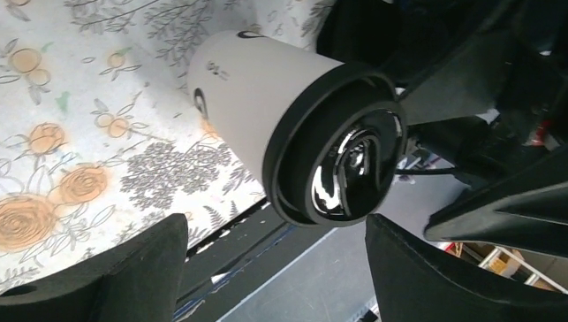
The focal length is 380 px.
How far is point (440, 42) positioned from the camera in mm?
261

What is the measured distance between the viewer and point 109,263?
93 mm

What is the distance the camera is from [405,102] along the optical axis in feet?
0.764

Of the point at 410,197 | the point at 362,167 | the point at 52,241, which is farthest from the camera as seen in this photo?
the point at 410,197

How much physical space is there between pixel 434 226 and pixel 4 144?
22.2 centimetres

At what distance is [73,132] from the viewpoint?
216 mm

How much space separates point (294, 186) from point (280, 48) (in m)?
0.078

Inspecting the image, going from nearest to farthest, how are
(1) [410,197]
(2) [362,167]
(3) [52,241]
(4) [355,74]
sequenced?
(4) [355,74]
(2) [362,167]
(3) [52,241]
(1) [410,197]

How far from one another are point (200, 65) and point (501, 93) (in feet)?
0.618

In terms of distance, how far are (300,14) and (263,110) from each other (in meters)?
0.131

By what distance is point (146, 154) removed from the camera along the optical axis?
0.254 metres

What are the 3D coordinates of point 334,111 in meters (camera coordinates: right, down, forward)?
(0.022, -0.021, 0.164)

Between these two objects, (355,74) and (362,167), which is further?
(362,167)

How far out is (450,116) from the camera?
0.247 meters

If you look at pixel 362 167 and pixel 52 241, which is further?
pixel 52 241

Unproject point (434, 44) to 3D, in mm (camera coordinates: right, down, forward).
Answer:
(103, -79, 260)

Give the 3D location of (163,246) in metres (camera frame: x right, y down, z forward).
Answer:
(-0.037, 0.026, 0.117)

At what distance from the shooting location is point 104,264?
0.298 ft

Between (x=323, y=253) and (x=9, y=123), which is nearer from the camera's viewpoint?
(x=9, y=123)

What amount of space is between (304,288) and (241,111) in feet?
1.287

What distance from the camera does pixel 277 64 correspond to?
189mm

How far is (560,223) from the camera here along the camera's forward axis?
0.165 meters

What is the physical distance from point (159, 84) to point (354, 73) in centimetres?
12.8
